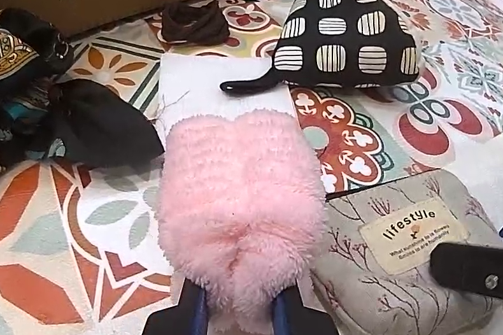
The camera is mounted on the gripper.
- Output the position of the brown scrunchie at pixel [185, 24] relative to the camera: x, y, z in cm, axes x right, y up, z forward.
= (-3.8, 11.1, 26.2)
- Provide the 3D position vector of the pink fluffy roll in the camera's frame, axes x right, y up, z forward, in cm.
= (0.1, -0.4, 11.6)
